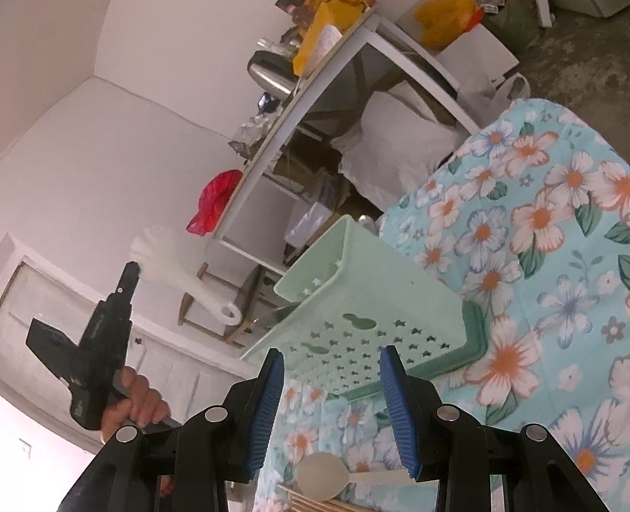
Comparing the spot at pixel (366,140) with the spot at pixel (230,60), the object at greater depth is the spot at pixel (230,60).
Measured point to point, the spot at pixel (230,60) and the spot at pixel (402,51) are 1.23 metres apart.
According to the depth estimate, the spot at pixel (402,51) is 1.27 metres from the camera.
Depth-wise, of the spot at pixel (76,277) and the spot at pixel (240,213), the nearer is the spot at pixel (76,277).
